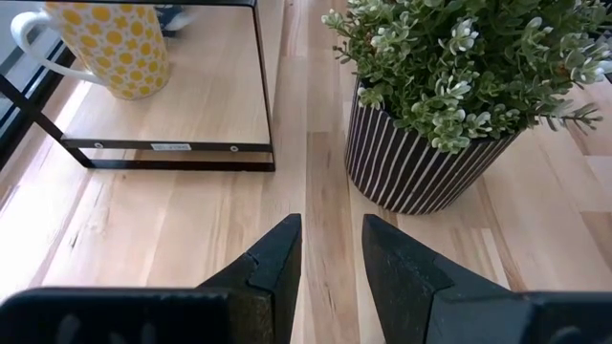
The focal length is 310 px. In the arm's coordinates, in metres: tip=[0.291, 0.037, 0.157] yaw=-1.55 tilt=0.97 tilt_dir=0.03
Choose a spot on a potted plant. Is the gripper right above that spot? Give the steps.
Potted plant: at (472, 63)
Spot straight below the gripper: (324, 322)
Error right in the image ≈ 0.080 m
Error up in the image ≈ 0.098 m
Image right, in the arm's axes = (cos(yaw), sin(yaw)) = (cos(-1.55), sin(-1.55)) = (0.021, -1.000)
Image up, in the arm's axes = (-sin(yaw), cos(yaw)) = (1.000, 0.021)
Move = error right * image right + error up * image up = 0.080 * (0.021, -1.000) + 0.098 * (1.000, 0.021) = (0.100, -0.078) m
Goal = tip + move = (0.291, 0.037) + (0.100, -0.078) = (0.391, -0.041) m
Distance to move = sqrt(0.100^2 + (-0.078)^2) = 0.127 m
Lined up (within 0.02 m)? 0.127 >= 0.02, so no
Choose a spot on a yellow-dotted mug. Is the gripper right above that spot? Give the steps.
Yellow-dotted mug: at (111, 32)
Spot straight below the gripper: (324, 322)
Error right in the image ≈ -0.176 m
Error up in the image ≈ 0.201 m
Image right, in the arm's axes = (cos(yaw), sin(yaw)) = (cos(-1.55), sin(-1.55)) = (0.021, -1.000)
Image up, in the arm's axes = (-sin(yaw), cos(yaw)) = (1.000, 0.021)
Move = error right * image right + error up * image up = -0.176 * (0.021, -1.000) + 0.201 * (1.000, 0.021) = (0.197, 0.180) m
Goal = tip + move = (0.291, 0.037) + (0.197, 0.180) = (0.488, 0.217) m
Distance to move = sqrt(0.197^2 + 0.180^2) = 0.267 m
Lined up (within 0.02 m)? 0.267 >= 0.02, so no
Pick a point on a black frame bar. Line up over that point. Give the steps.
Black frame bar: at (31, 111)
Spot straight below the gripper: (324, 322)
Error right in the image ≈ -0.251 m
Error up in the image ≈ 0.152 m
Image right, in the arm's axes = (cos(yaw), sin(yaw)) = (cos(-1.55), sin(-1.55)) = (0.021, -1.000)
Image up, in the arm's axes = (-sin(yaw), cos(yaw)) = (1.000, 0.021)
Move = error right * image right + error up * image up = -0.251 * (0.021, -1.000) + 0.152 * (1.000, 0.021) = (0.147, 0.254) m
Goal = tip + move = (0.291, 0.037) + (0.147, 0.254) = (0.438, 0.291) m
Distance to move = sqrt(0.147^2 + 0.254^2) = 0.293 m
Lined up before moving (within 0.02 m)? 0.293 >= 0.02, so no
